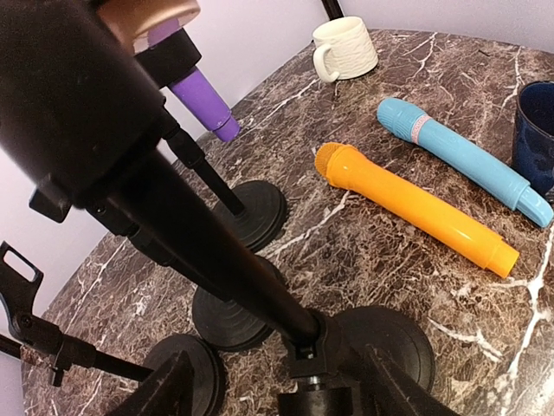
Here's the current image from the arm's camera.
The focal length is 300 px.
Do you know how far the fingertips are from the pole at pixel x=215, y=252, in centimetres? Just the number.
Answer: 5.9
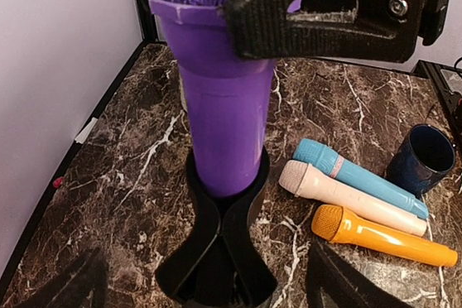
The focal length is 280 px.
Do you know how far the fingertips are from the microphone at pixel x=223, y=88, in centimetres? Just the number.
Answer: 6.2
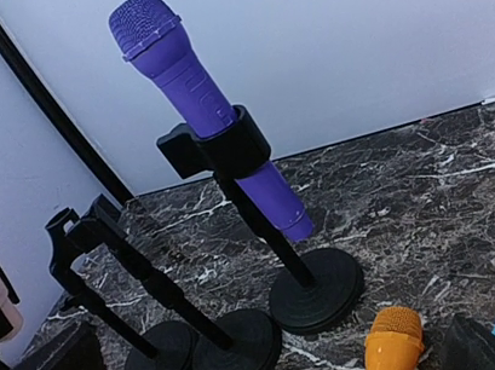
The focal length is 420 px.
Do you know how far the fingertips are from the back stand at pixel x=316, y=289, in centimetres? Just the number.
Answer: 33.9
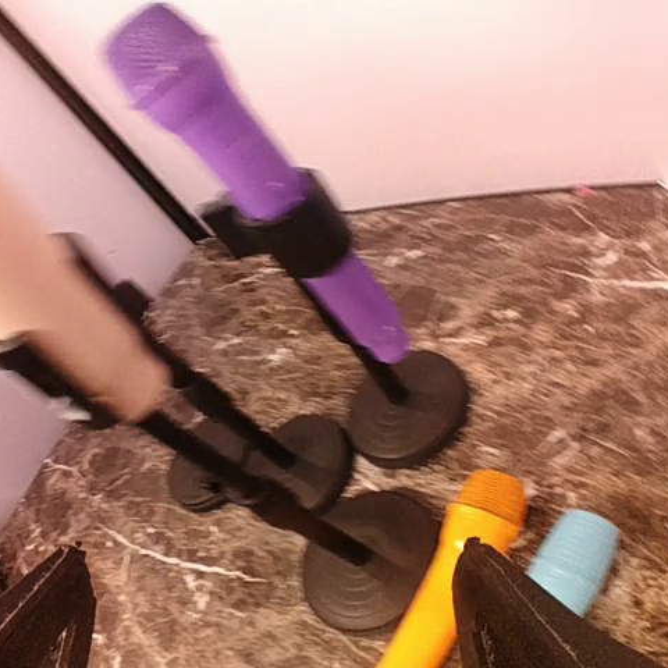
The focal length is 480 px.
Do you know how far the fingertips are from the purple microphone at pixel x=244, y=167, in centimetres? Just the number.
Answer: 16.9
